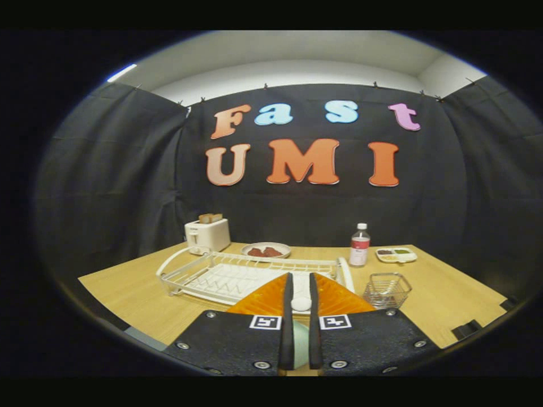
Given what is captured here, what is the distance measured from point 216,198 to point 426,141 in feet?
3.868

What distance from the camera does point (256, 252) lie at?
0.703 metres

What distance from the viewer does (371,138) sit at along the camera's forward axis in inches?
29.01

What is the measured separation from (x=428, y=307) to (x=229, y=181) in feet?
3.312

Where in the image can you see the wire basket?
[387,289]

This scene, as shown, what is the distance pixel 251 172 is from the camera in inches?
36.65

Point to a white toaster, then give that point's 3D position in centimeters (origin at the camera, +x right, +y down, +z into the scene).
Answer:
(207,234), at (-24.8, 13.4, 67.1)

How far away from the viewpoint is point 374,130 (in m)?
0.732

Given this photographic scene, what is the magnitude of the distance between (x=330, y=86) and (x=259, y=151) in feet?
1.939

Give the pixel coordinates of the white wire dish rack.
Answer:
(223,277)

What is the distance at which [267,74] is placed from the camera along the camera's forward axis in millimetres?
955

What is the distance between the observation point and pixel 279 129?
88.2 cm

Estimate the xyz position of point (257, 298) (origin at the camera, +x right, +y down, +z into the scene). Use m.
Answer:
(-0.010, 0.064, 0.097)

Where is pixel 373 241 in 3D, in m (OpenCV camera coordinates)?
(0.465, 0.200, 0.742)

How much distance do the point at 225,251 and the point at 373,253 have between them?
2.071 feet

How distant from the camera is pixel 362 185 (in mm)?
757

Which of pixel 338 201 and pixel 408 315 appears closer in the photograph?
pixel 408 315

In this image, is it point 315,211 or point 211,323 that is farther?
point 315,211

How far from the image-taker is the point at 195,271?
514 mm

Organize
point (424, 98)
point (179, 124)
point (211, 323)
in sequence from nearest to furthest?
point (211, 323), point (424, 98), point (179, 124)
